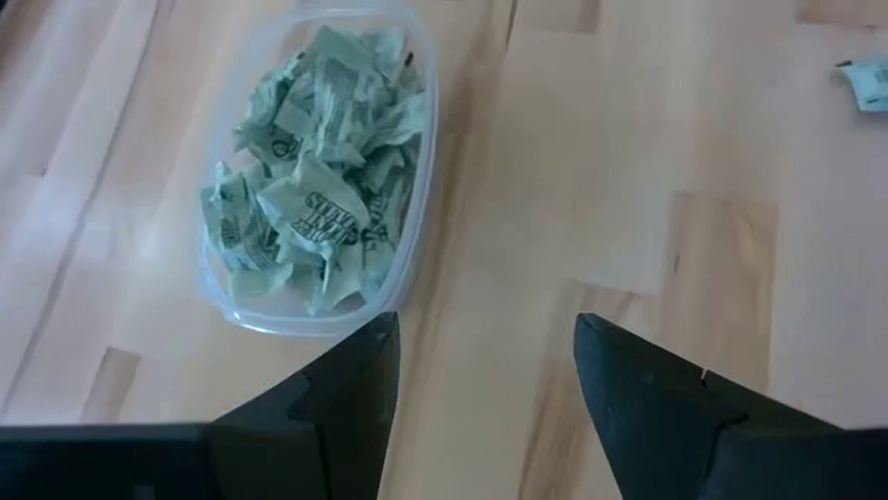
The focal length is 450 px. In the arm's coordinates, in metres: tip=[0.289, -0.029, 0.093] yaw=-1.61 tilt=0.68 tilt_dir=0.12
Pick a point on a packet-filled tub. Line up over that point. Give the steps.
Packet-filled tub: pixel (272, 313)
Spot straight below the gripper: (499, 363)
Error right in the picture ≈ -0.089 m
Error up in the picture ≈ 0.018 m
Picture right, in the arm's axes = (cos(yaw), sin(yaw)) = (cos(-1.61), sin(-1.61)) = (-0.039, -0.999)
Picture up, in the arm's axes = (-sin(yaw), cos(yaw)) = (0.999, -0.039)
Move = error right · picture right + error up · picture up = -0.089 · (-0.039, -0.999) + 0.018 · (0.999, -0.039) = (0.021, 0.088) m
Target = tip + move = (0.289, -0.029) + (0.021, 0.088) = (0.310, 0.059) m
Distance to move = √(0.021² + 0.088²) = 0.090 m
Lined up before the move (within 0.02 m)? 0.090 ≥ 0.02, so no
